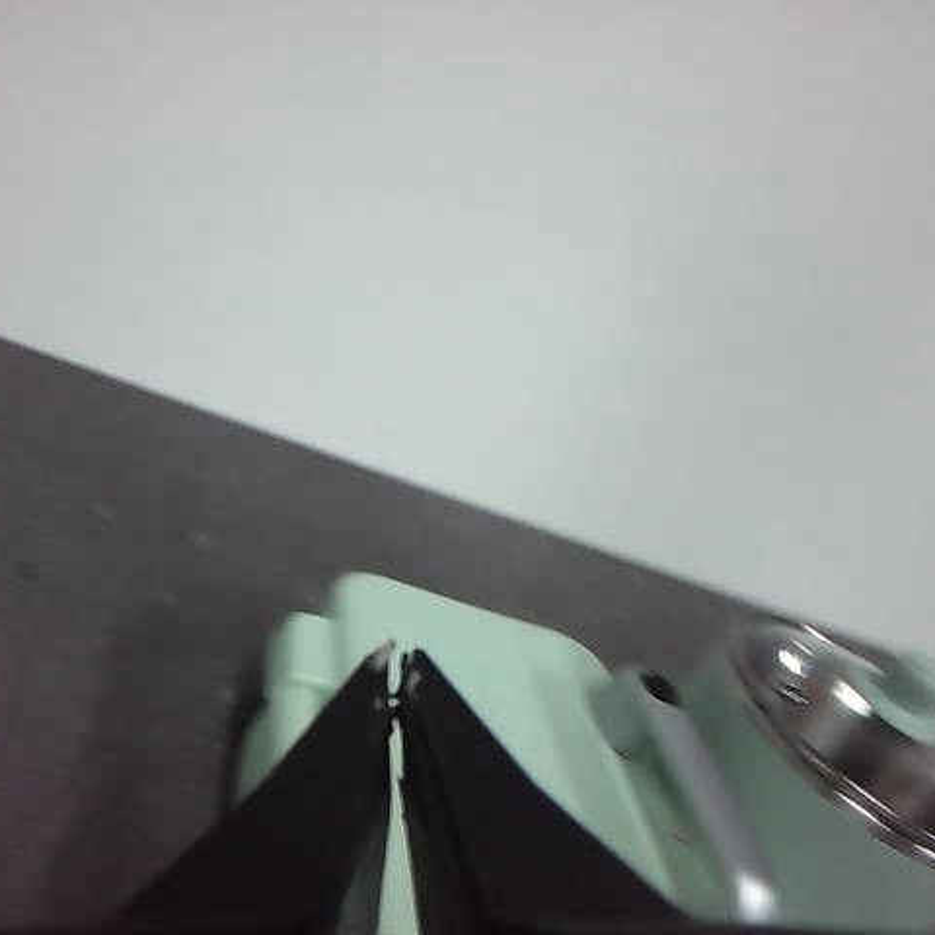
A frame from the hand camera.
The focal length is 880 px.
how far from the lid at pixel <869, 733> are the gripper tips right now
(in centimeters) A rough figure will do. Approximately 39 cm.
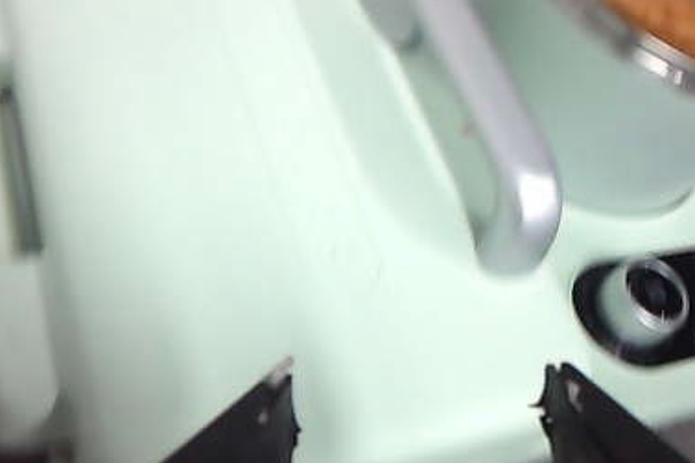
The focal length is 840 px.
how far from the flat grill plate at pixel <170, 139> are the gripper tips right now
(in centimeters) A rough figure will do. Approximately 18 cm.
